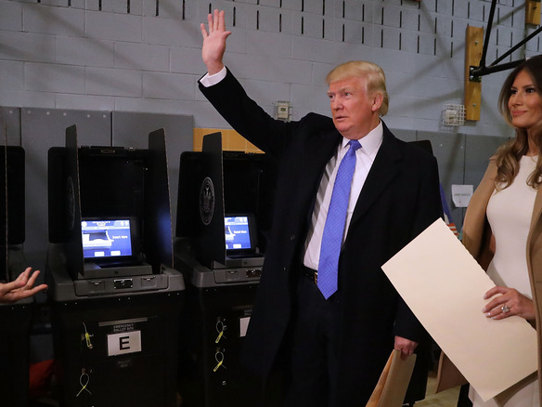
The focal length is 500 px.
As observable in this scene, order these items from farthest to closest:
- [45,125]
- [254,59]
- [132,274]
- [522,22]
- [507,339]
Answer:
[522,22], [254,59], [45,125], [132,274], [507,339]

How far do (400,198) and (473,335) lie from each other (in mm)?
525

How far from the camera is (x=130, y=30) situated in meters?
3.32

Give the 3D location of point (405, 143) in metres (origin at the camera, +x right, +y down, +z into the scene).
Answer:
(0.52, -0.23, 1.94)

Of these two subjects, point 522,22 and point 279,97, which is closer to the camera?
point 279,97

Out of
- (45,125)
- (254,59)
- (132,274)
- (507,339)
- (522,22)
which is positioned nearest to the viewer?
(507,339)

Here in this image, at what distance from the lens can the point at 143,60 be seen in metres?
3.38

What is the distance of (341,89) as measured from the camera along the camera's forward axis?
184 centimetres

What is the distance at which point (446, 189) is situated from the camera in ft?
14.9

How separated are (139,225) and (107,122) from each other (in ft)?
2.79

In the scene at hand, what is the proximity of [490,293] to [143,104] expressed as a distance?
263 cm

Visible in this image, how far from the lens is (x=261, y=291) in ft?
6.27

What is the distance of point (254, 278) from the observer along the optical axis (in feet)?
9.15

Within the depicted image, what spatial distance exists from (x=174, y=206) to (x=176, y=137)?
0.49 meters

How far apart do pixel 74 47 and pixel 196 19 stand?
2.84 ft

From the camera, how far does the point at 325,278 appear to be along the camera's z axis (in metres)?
1.74

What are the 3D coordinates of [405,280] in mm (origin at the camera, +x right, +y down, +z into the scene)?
(419, 240, 1574)

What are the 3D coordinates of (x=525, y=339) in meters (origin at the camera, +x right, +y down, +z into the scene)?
(0.75, 0.40, 1.50)

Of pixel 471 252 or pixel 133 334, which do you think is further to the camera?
pixel 133 334

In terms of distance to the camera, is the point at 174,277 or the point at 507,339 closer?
the point at 507,339

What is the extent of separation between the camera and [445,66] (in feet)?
15.0

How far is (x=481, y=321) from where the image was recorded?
1.50 meters

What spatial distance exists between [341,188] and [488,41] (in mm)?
3505
